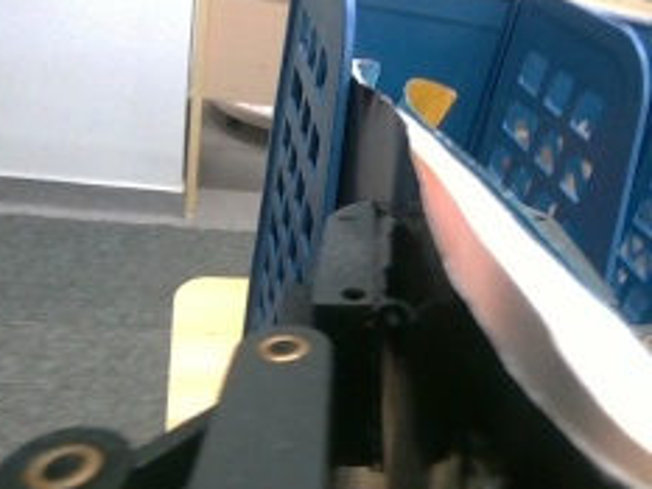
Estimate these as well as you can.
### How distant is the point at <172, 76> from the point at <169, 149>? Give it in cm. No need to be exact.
Roughly 19 centimetres.

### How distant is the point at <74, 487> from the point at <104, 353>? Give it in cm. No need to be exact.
Roughly 124 centimetres.

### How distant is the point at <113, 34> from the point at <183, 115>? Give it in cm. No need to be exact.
Roughly 24 centimetres.

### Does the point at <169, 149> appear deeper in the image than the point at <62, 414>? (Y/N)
Y

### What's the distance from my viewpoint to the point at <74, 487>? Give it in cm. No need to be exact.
The depth is 6 centimetres.

